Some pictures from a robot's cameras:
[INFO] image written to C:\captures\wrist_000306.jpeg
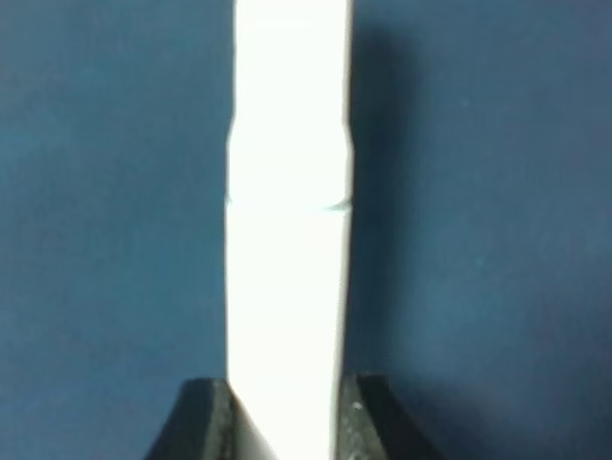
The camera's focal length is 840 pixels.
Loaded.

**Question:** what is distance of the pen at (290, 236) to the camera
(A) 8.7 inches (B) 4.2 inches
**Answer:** (B)

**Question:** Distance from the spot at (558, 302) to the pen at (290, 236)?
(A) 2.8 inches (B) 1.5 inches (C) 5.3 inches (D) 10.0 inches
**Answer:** (A)

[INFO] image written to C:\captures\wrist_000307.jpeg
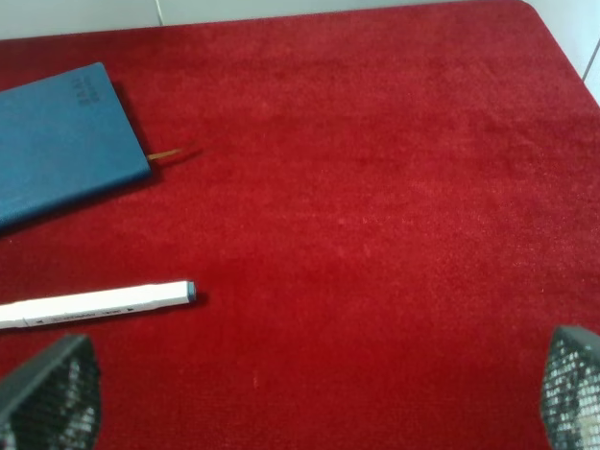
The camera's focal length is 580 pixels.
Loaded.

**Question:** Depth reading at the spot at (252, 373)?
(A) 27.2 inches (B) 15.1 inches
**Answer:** (B)

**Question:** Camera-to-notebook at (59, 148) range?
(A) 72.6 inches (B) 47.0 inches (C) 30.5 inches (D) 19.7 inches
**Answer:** (D)

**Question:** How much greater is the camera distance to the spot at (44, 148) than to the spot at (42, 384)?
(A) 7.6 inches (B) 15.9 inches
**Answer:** (B)

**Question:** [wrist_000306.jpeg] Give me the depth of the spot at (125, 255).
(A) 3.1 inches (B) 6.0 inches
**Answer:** (B)

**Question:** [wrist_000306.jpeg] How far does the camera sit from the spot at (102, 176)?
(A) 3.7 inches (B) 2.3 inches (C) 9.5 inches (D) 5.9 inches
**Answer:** (D)

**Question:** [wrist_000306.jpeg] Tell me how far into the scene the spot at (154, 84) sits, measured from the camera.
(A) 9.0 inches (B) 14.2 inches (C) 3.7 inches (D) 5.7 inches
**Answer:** (D)

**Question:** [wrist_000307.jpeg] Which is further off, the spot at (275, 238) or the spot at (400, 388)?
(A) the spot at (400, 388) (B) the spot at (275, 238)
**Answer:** (B)

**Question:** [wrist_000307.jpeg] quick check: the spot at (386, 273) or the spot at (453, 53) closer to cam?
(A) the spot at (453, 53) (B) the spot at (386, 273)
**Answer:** (B)

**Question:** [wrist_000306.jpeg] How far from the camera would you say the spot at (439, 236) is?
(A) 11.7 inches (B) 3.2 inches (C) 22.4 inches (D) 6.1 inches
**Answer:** (D)

